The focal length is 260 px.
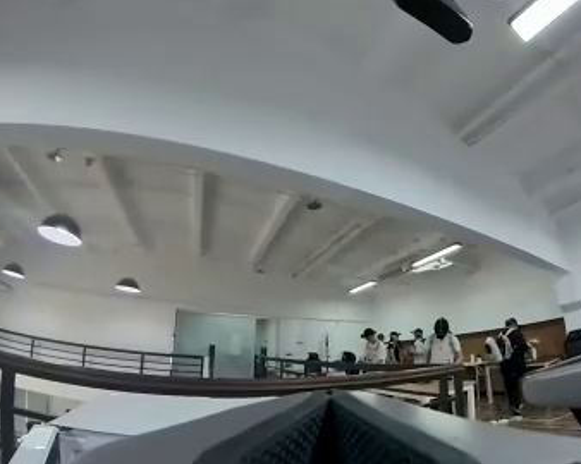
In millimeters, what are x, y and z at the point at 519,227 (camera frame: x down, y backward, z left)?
(-139, -2397, -2702)

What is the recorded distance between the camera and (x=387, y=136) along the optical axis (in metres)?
2.044

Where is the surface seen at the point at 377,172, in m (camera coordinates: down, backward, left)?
(-0.440, -1.800, -0.614)

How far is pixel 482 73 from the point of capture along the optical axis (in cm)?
201.4

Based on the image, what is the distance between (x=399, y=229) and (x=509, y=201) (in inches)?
76.54

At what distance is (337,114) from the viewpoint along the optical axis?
1.921 meters

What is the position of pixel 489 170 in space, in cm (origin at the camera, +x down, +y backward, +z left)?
(-81.4, -257.8, -233.6)

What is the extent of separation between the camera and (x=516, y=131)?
7.767ft

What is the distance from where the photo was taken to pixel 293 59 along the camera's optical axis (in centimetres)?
200.8

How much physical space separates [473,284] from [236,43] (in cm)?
525.6

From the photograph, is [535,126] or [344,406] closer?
[344,406]

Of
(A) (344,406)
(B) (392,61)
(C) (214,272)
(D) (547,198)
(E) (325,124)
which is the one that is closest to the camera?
(A) (344,406)

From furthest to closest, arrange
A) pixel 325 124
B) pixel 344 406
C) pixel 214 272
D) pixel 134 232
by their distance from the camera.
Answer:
pixel 214 272
pixel 134 232
pixel 325 124
pixel 344 406

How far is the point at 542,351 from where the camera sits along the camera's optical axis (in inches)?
106.09

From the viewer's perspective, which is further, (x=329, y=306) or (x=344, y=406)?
(x=329, y=306)

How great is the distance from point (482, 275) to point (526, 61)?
3816mm

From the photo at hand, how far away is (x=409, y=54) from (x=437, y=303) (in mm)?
4452

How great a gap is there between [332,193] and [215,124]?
82.7cm

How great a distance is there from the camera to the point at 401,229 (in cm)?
427.0

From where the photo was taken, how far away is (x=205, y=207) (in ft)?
14.276

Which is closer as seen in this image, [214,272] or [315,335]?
[315,335]

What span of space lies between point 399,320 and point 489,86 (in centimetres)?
419.1

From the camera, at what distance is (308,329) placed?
460.6cm
